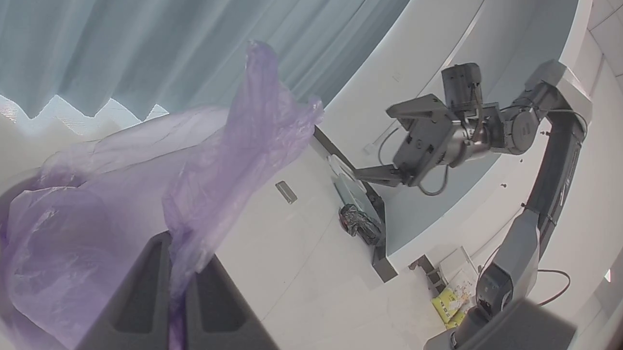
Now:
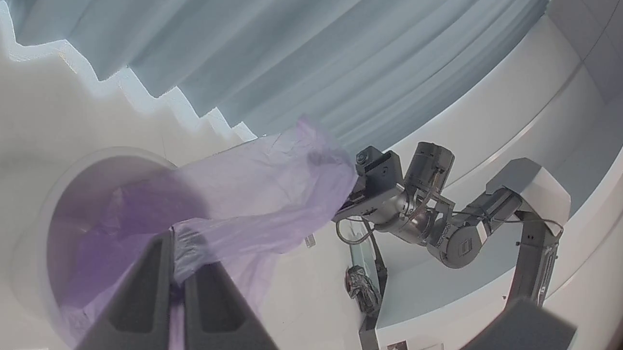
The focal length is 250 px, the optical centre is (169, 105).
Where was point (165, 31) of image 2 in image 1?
[78, 50]
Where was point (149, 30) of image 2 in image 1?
[59, 55]
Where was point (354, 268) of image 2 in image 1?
[346, 207]
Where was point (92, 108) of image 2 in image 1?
[33, 143]
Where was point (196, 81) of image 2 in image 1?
[127, 87]
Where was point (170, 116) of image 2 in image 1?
[115, 128]
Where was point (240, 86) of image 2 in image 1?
[167, 78]
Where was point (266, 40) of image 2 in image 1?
[177, 28]
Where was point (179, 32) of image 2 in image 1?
[90, 46]
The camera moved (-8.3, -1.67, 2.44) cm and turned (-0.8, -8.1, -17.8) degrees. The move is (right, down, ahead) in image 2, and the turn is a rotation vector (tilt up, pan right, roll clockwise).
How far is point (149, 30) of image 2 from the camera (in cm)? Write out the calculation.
Match in image 1: (59, 55)
Lens distortion: too large to triangulate
Depth ≈ 54.9 cm
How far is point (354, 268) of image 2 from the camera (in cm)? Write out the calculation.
Match in image 1: (346, 207)
Lens distortion: too large to triangulate
Depth ≈ 101.9 cm
